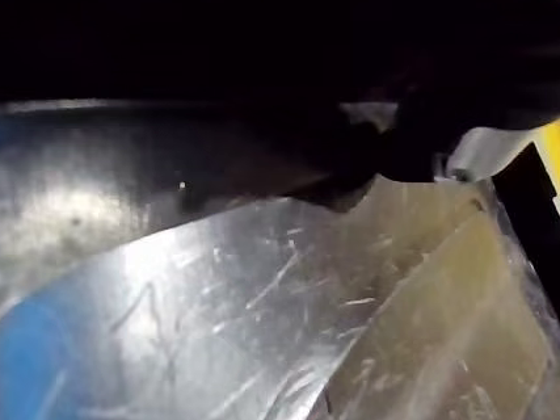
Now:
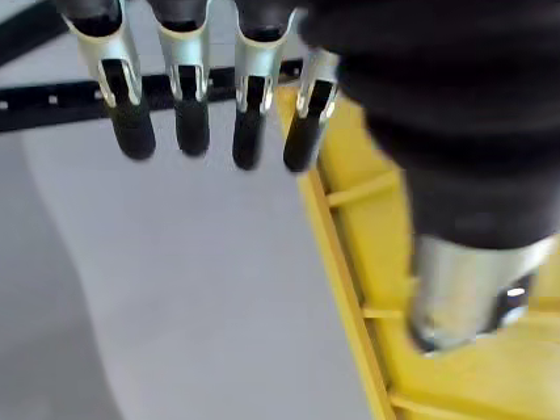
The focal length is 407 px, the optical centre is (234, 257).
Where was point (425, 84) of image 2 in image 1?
on the gripper
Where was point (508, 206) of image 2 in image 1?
on the gripper
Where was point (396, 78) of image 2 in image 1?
on the gripper
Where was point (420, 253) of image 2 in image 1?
on the gripper
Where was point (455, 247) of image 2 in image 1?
on the gripper
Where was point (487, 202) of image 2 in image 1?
on the gripper
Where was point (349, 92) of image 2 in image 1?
on the gripper
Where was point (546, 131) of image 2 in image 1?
on the gripper
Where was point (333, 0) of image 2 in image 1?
on the gripper
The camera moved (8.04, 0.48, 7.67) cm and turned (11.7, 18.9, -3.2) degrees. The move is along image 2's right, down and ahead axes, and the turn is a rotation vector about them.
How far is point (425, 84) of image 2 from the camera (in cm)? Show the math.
Match in image 1: it moves with the camera, so can't triangulate
Estimated depth ≈ 5.9 cm
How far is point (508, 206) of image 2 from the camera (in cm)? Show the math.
Match in image 1: it moves with the camera, so can't triangulate
Estimated depth ≈ 6.7 cm
